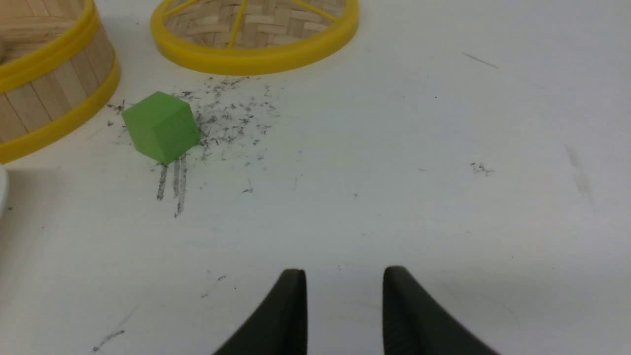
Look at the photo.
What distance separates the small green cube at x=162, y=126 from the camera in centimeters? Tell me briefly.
Maybe 31.3 cm.
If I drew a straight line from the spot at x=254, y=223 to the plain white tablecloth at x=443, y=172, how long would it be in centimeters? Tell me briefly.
Somewhere around 13.5 cm.
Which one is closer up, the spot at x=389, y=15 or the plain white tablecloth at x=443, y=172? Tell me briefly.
Looks like the plain white tablecloth at x=443, y=172.
